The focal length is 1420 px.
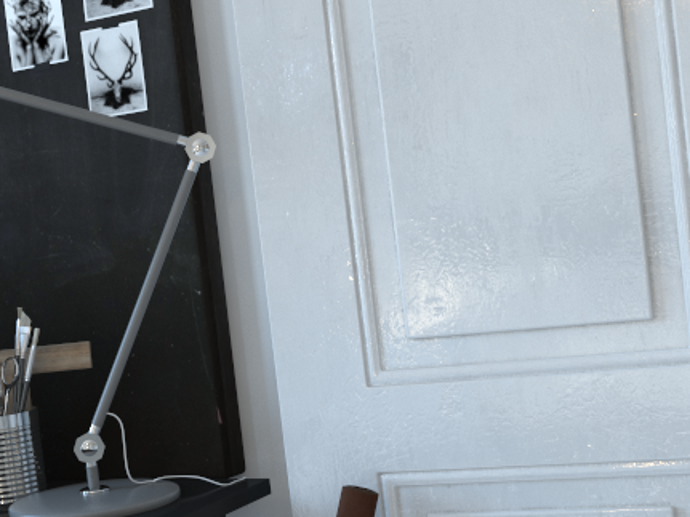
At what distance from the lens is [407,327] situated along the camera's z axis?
181 cm

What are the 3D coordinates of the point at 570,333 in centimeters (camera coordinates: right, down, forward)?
(27, 9, 176)

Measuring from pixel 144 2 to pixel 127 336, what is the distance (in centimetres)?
51

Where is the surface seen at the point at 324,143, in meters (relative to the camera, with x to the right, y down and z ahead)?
(-0.03, -0.15, 1.82)

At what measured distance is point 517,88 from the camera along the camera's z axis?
175cm

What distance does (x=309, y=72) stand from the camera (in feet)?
5.98

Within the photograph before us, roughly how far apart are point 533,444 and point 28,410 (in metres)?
0.72

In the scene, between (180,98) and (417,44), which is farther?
(180,98)

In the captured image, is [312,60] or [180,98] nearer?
[312,60]

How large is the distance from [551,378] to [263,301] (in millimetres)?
491

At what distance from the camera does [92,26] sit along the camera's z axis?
209 cm

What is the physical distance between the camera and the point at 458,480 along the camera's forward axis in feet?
5.92

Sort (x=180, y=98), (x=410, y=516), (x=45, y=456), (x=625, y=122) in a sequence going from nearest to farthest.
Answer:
(x=625, y=122)
(x=410, y=516)
(x=180, y=98)
(x=45, y=456)

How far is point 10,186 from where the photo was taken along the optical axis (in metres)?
2.18

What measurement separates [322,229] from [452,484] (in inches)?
14.3

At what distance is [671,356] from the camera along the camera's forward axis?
1.72 meters

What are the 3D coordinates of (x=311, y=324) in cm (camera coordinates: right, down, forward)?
(-4, 9, 184)

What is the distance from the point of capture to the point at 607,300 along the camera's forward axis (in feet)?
5.69

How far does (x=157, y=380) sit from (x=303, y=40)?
0.58 m

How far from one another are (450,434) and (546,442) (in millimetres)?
120

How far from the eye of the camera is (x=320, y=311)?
1.84m

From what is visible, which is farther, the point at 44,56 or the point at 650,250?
the point at 44,56

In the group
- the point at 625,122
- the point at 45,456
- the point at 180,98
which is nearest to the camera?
the point at 625,122
